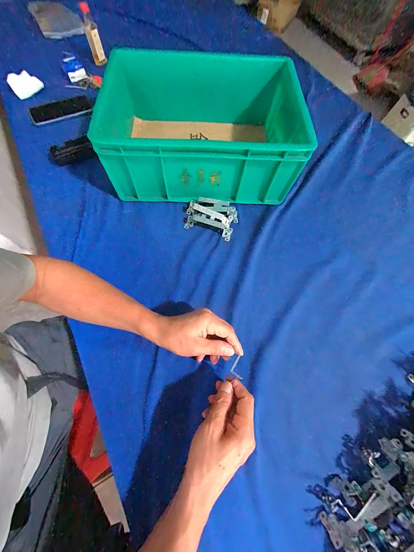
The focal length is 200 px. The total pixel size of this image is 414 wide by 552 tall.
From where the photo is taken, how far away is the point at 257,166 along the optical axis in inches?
15.50

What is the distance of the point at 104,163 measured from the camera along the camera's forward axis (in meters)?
0.378

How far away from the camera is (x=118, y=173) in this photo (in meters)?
0.402

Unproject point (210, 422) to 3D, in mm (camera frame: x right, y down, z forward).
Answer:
(4, 188, 250)

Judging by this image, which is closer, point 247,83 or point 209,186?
point 209,186

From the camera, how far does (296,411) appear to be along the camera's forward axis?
328 millimetres

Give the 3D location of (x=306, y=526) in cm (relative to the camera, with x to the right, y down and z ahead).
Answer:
(14.0, 35.4, 27.5)

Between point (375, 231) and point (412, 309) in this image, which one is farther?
point (375, 231)

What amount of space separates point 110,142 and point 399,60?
2.761 meters

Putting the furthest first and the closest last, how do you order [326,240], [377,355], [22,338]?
[326,240] → [377,355] → [22,338]

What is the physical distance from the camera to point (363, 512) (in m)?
0.264

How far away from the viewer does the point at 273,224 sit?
1.535 ft

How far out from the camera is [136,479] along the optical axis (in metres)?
0.280

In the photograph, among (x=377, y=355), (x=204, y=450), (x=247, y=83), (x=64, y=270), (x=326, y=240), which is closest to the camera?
(x=204, y=450)

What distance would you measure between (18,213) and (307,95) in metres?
1.117

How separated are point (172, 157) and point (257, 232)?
23.3 centimetres

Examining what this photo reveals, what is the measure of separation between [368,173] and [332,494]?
26.35 inches

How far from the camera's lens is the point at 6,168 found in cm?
63.3

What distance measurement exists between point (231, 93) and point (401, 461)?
0.813 meters

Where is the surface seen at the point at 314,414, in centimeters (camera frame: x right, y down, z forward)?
(17.9, 23.1, 33.0)

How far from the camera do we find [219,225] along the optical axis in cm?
43.0

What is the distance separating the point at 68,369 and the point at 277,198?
21.02 inches

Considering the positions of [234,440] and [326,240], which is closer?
[234,440]
